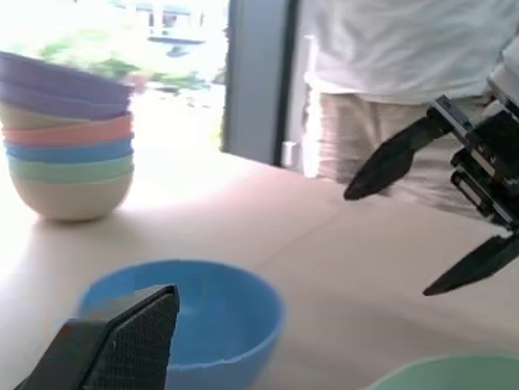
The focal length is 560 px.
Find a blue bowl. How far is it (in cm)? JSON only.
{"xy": [112, 149], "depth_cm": 55.9}
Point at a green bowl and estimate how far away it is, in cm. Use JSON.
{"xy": [51, 173], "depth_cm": 56.4}
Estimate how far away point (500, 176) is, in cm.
33.8
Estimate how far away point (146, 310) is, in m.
0.086
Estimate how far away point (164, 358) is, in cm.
9.6
